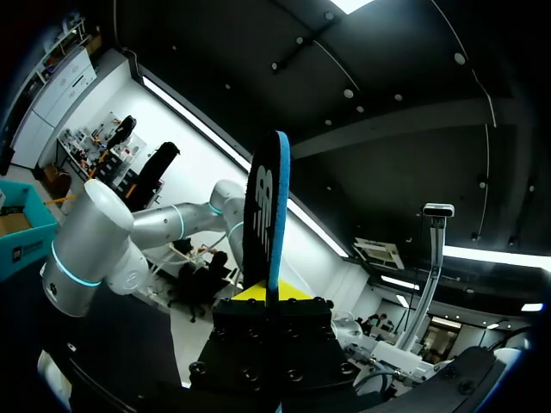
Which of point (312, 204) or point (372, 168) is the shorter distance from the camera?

Point (372, 168).

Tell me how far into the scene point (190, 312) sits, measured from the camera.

2.24 meters.

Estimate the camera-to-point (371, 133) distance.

1.63 meters.

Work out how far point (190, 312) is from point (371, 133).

3.37 meters.

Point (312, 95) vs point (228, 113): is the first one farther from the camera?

No.

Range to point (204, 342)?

1.75 meters.

